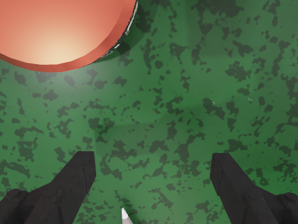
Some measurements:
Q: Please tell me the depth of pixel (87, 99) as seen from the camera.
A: 13.2 centimetres
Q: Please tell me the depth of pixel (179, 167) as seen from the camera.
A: 15.2 centimetres
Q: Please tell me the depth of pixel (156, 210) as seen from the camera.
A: 16.5 centimetres
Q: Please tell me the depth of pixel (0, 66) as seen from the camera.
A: 12.3 centimetres
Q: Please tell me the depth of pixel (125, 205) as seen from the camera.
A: 16.2 centimetres
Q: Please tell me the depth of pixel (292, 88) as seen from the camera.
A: 13.5 centimetres
